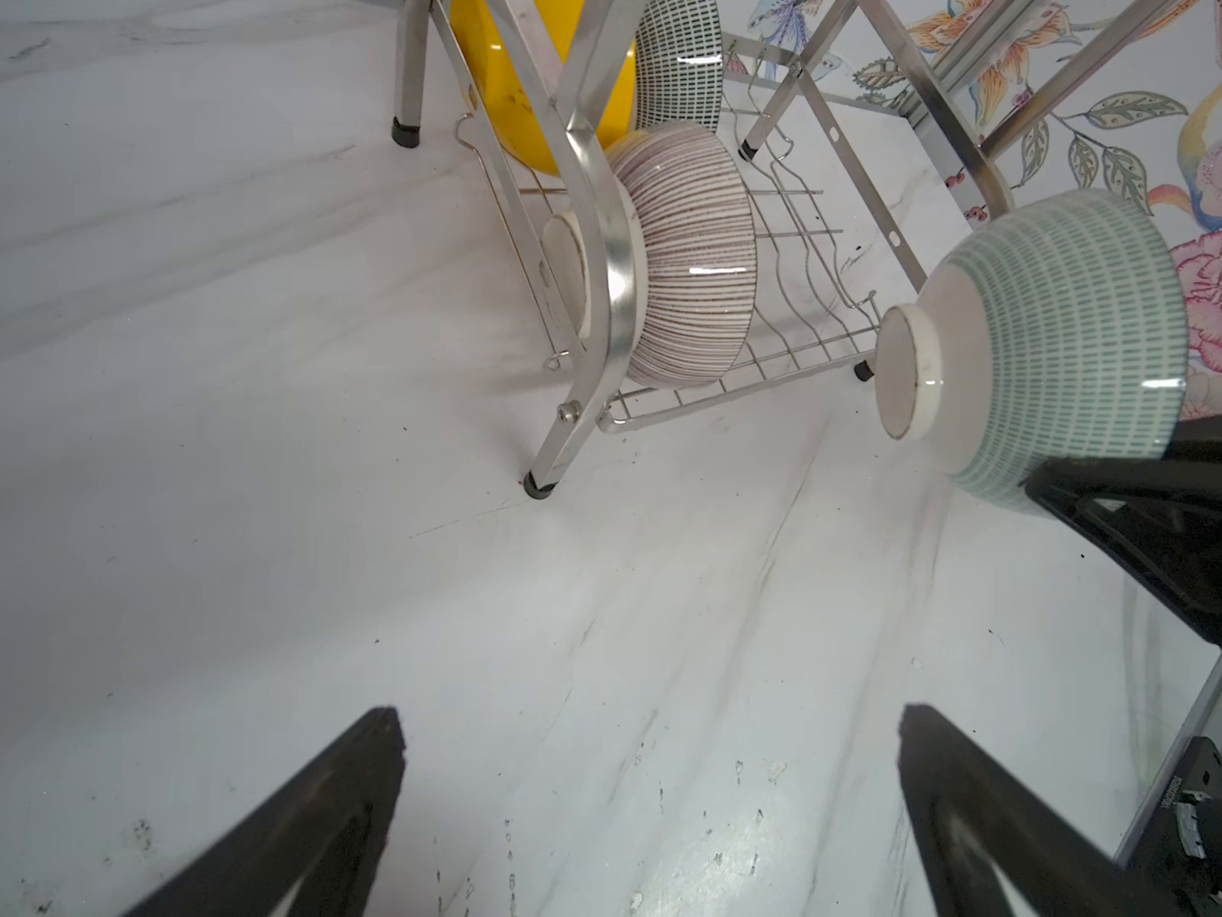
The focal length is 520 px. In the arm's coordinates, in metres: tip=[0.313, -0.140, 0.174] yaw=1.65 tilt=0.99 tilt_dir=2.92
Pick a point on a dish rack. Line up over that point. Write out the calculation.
Dish rack: at (815, 326)
Going straight down, the gripper lands at: (491, 731)
Error right in the image ≈ 0.236 m
Error up in the image ≈ 0.289 m
Image right, in the arm's axes = (cos(yaw), sin(yaw)) = (cos(1.65), sin(1.65)) = (-0.079, 0.997)
Image up, in the arm's axes = (-sin(yaw), cos(yaw)) = (-0.997, -0.079)
Move = error right · image right + error up · image up = 0.236 · (-0.079, 0.997) + 0.289 · (-0.997, -0.079) = (-0.307, 0.212) m
Target = tip + move = (0.313, -0.140) + (-0.307, 0.212) = (0.006, 0.072) m
Distance to move = √((-0.307)² + 0.212²) = 0.373 m
Lined up to begin with (within 0.02 m)? 0.373 ≥ 0.02, so no
